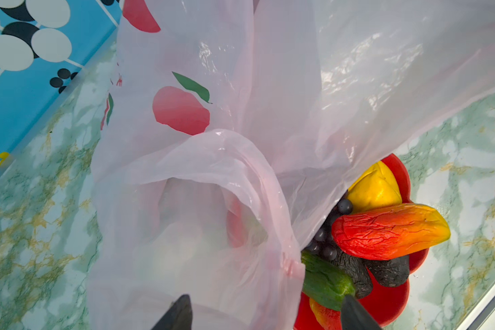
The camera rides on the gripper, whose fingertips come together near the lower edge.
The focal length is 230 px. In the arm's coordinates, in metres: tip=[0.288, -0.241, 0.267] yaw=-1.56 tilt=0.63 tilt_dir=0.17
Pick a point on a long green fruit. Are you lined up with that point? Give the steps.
Long green fruit: at (328, 284)
Spot straight below the gripper: (280, 241)
Gap right in the picture ~ 0.051 m
Gap up in the picture ~ -0.030 m
Picture right, in the arm's axes = (cos(yaw), sin(yaw)) = (cos(-1.56), sin(-1.56)) = (0.011, -1.000)
Picture up, in the arm's axes = (-sin(yaw), cos(yaw)) = (1.000, 0.011)
Move = gap right * picture right + gap up * picture up = 0.051 * (0.011, -1.000) + (-0.030) * (1.000, 0.011) = (-0.029, -0.051) m
Target = tip + move = (0.288, -0.241) + (-0.029, -0.051) = (0.259, -0.292) m
Distance to move = sqrt((-0.029)**2 + (-0.051)**2) = 0.059 m
Lined up (within 0.02 m)? 0.059 >= 0.02, so no
